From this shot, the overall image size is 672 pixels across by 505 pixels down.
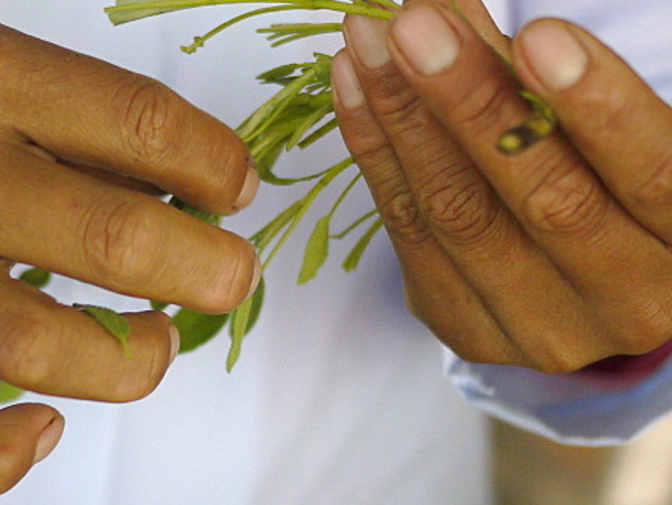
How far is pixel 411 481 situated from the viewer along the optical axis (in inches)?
32.0

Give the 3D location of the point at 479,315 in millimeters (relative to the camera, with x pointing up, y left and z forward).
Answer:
(-25, -57, 494)

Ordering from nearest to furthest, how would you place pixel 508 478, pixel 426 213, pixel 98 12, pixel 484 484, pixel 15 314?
pixel 15 314, pixel 426 213, pixel 98 12, pixel 484 484, pixel 508 478

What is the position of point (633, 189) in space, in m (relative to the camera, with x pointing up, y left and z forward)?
(0.02, -0.09, 0.39)

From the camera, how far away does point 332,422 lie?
746mm

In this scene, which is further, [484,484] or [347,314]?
[484,484]

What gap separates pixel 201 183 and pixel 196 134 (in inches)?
0.6

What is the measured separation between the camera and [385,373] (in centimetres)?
76

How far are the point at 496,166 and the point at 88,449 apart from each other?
0.35 metres

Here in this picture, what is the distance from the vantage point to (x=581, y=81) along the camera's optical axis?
357 mm

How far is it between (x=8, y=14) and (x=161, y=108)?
0.26 meters

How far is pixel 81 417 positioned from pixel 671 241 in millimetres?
324

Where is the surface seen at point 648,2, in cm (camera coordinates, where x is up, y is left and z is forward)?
(14, -18, 73)

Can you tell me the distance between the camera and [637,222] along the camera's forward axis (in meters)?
0.42

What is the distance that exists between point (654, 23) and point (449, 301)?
1.01ft

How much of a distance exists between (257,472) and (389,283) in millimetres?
135

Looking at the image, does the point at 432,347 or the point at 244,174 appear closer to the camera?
the point at 244,174

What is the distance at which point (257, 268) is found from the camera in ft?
1.29

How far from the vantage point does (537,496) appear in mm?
2241

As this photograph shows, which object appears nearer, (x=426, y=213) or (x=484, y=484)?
(x=426, y=213)

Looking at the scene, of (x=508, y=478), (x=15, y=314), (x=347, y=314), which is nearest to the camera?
(x=15, y=314)

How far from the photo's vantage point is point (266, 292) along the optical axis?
66cm

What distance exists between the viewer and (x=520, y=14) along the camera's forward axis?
2.49 ft
